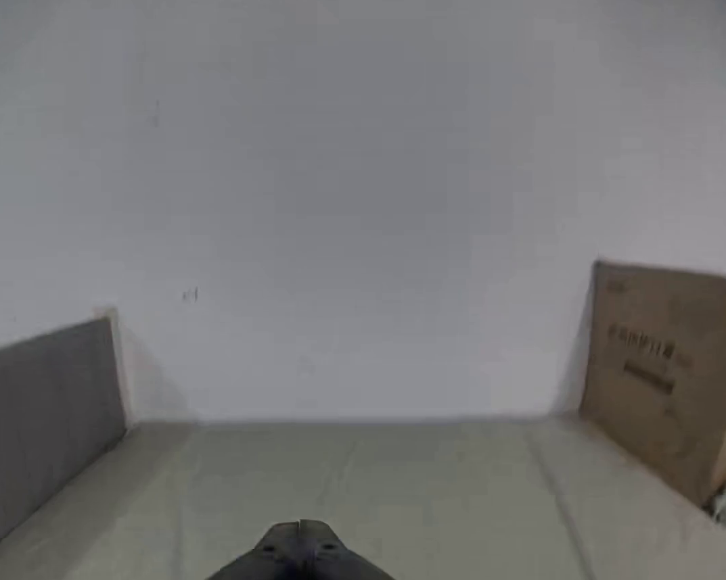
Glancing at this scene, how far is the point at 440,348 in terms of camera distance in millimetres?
1109

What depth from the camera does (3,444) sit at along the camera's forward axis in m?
0.471

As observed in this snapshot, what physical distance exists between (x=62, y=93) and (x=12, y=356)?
0.986 metres

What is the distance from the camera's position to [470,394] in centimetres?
112.2

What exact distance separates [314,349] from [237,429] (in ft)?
1.075

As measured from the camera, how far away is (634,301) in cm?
94.8

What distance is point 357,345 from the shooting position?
1091 mm

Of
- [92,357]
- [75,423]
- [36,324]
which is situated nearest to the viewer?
[75,423]

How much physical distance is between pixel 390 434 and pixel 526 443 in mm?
382

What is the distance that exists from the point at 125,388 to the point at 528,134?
4.873ft

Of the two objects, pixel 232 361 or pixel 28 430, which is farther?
pixel 232 361

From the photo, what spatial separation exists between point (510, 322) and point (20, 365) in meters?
1.279

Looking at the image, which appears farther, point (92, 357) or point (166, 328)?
point (166, 328)

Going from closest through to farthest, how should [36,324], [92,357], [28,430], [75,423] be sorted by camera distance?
[28,430]
[75,423]
[92,357]
[36,324]

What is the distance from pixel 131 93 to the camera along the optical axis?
990 millimetres

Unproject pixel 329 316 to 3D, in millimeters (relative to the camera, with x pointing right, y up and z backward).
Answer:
(-94, -74, -1080)

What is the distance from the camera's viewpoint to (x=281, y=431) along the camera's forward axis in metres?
1.014

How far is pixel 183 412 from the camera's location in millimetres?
1063

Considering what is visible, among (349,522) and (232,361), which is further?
(232,361)

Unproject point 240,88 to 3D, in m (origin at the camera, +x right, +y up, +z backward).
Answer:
(-0.330, 0.612, -1.020)

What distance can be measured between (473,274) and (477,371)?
0.939ft

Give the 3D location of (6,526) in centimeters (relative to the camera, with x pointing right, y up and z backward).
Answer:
(-67.8, -42.6, -41.0)

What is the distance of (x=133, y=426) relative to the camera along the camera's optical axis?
3.253 ft
